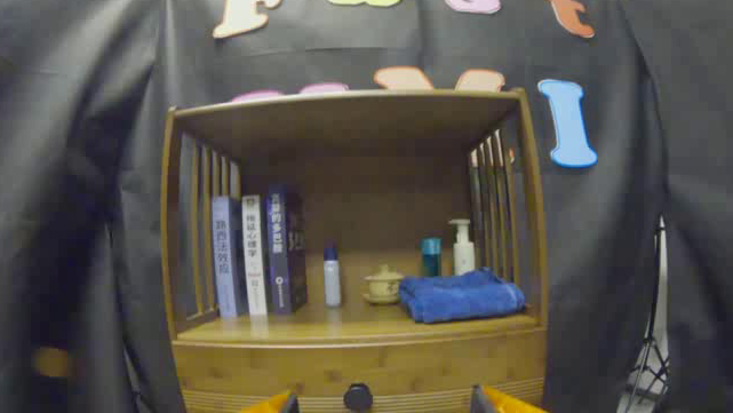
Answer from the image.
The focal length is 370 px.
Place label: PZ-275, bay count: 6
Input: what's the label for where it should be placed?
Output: PZ-275
Input: For the pump bottle at pixel x=462, y=248 and the spot at pixel x=344, y=324, which is farther from the camera?
Output: The pump bottle.
Input: Find the distance between point x=535, y=349 and the camera.
Output: 46 centimetres.
Input: In this picture, how far from the camera is the spot at pixel x=644, y=376?
Output: 102 centimetres.
Input: The small white bottle at pixel x=332, y=275 is how far from the camera?
Output: 74 centimetres.
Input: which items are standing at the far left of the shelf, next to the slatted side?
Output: Three books are standing upright next to the left slatted side.
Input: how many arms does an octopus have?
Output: An octopus has eight arms.
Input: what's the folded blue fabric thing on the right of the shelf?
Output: It looks like a folded blue towel.
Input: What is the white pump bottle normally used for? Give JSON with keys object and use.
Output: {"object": "white pump bottle", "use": "dispensing liquid such as soap or lotion"}
